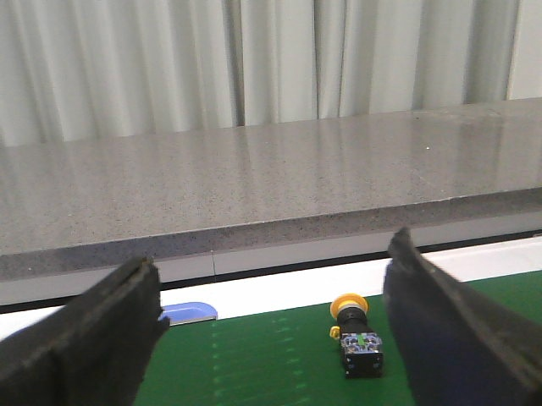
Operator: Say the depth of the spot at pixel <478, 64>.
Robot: 48.6 inches.
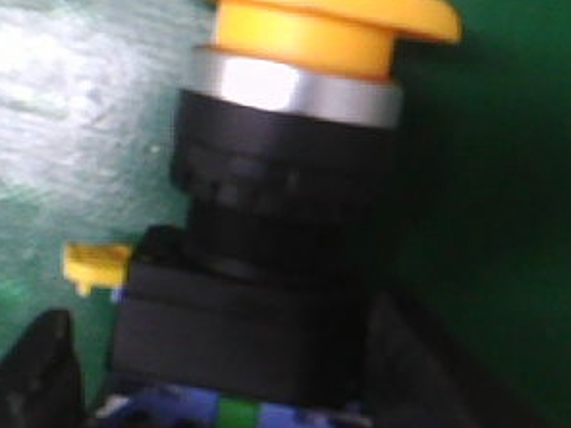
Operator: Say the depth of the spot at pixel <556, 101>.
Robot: 5.5 inches.
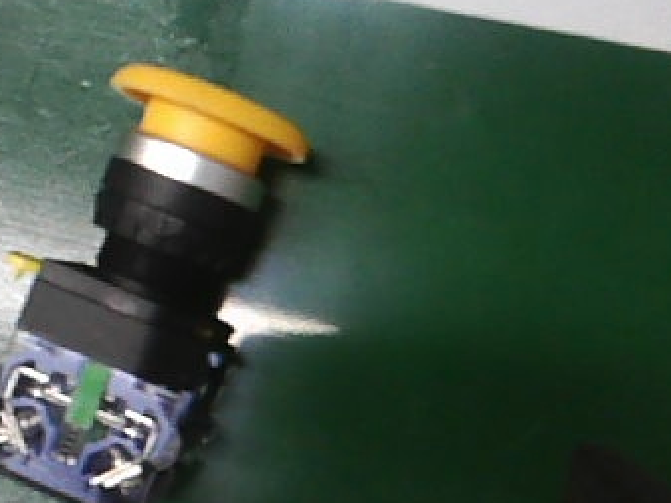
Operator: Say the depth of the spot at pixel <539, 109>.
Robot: 7.8 inches.
